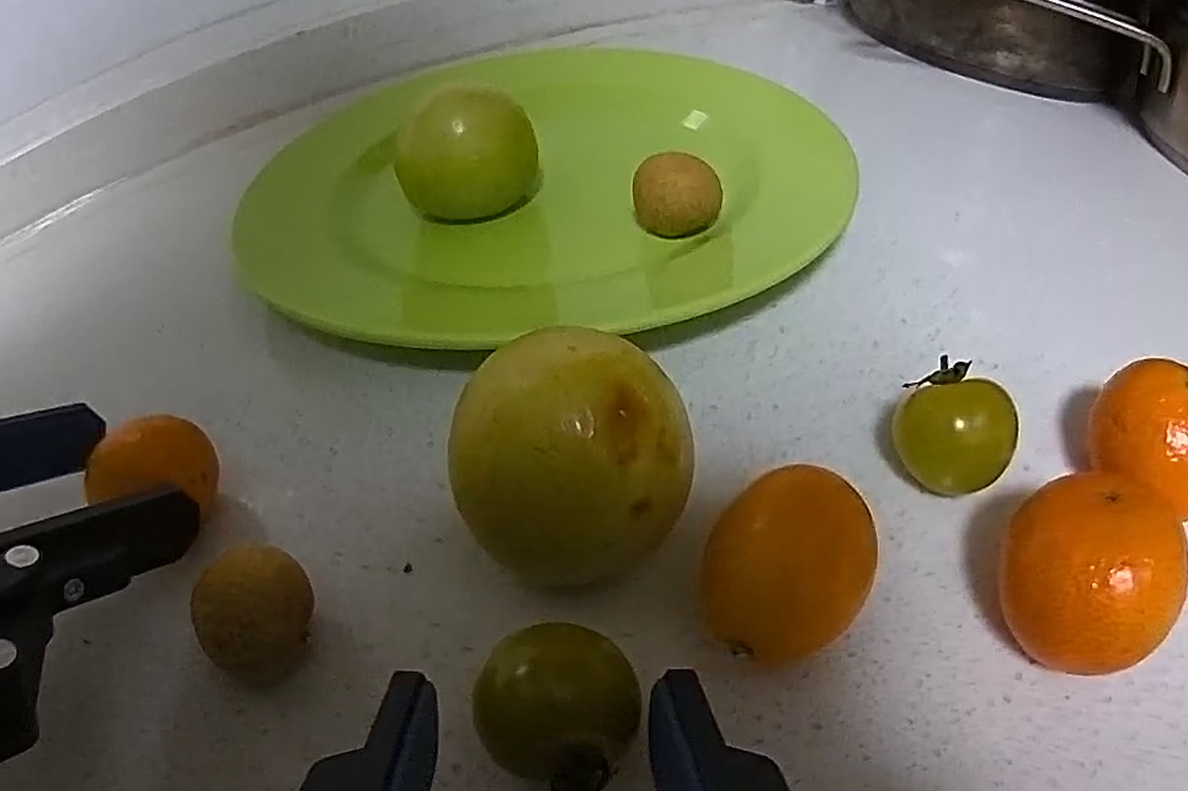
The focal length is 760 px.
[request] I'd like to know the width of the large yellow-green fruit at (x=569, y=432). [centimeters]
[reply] 4 cm
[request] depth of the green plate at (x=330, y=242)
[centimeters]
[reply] 24 cm
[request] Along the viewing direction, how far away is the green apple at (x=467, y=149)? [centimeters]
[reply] 22 cm
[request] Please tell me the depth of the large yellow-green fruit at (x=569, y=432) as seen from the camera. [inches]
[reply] 5 in
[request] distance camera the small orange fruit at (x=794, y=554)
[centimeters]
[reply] 12 cm
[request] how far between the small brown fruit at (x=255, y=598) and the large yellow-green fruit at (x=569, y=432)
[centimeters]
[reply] 7 cm
